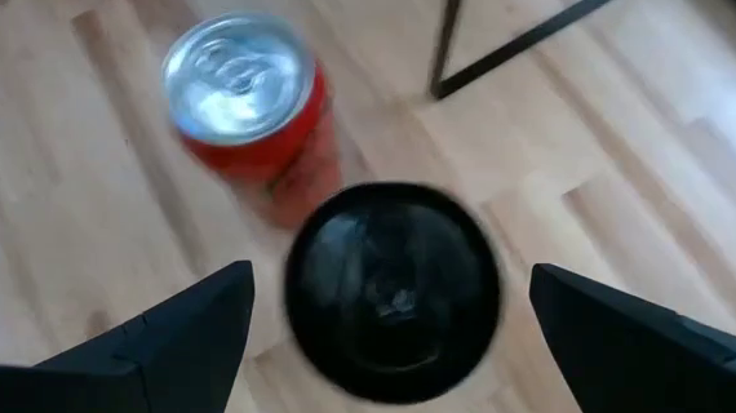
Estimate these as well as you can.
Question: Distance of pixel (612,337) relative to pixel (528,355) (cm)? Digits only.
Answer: 18.4

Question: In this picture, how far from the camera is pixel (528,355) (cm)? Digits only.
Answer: 24.4

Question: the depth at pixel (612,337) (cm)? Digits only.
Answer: 7.8

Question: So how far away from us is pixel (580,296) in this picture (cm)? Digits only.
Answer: 8.8

